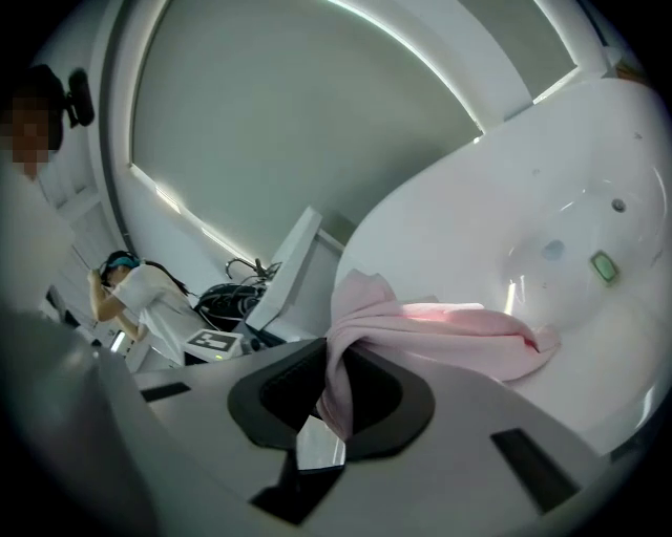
Which sits further from the lens, pixel (465, 156) or pixel (377, 144)?
Pixel (377, 144)
Can you tell how far pixel (300, 269) is from the camera in cm?
50.8 centimeters
Compute the depth of pixel (244, 304) in camera coordinates. Give it in cm.
66.2 centimeters
Please identify which of pixel (362, 258) and pixel (302, 232) is nearest the camera.
Pixel (362, 258)
camera to pixel (232, 150) distance pls
Give it in cm.
63.6 centimeters
How far apart, point to point, are pixel (300, 269) and pixel (232, 150) in cm?
75.4 centimeters
How much distance lies between pixel (302, 232) and pixel (377, 144), point to point in cm?
48.8 centimeters
